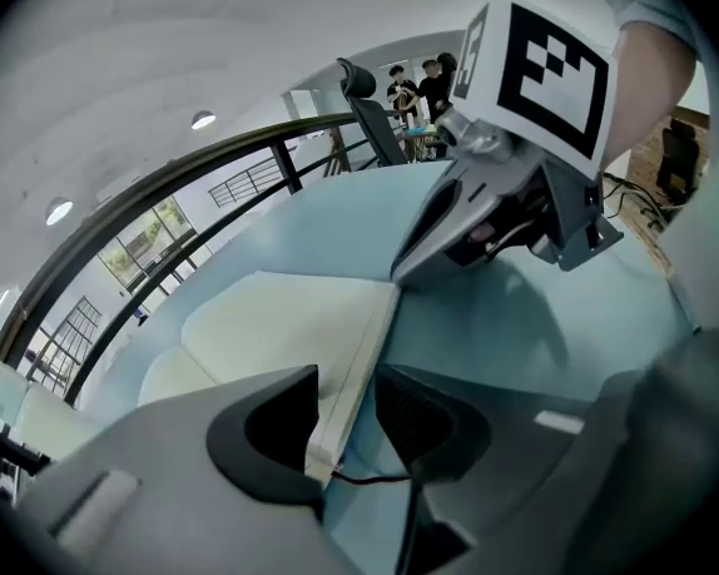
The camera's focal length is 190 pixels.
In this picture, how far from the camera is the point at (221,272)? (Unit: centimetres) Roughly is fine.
Looks like 31 cm.
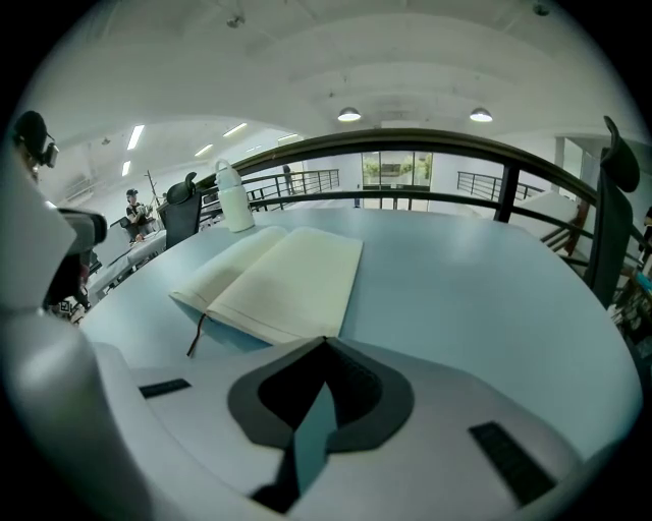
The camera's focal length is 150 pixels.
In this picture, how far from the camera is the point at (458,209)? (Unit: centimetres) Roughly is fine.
Looks like 411 cm.
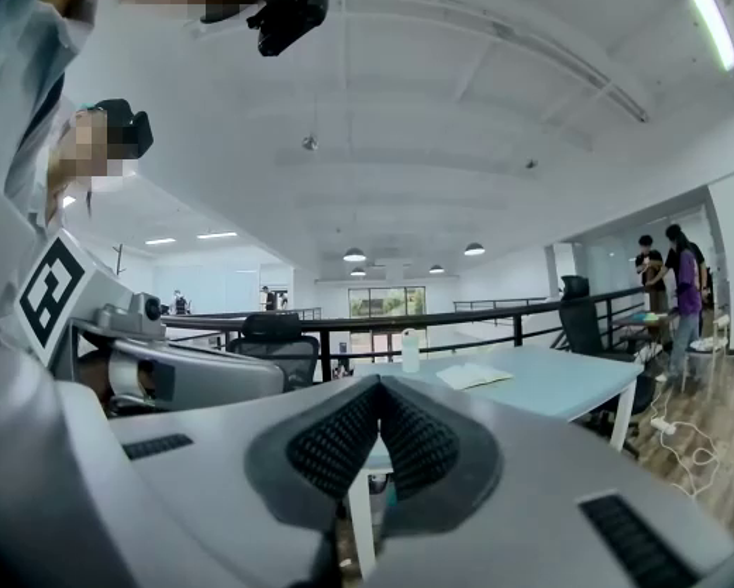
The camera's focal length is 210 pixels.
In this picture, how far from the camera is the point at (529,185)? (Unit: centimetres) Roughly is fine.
Looks like 370 cm.
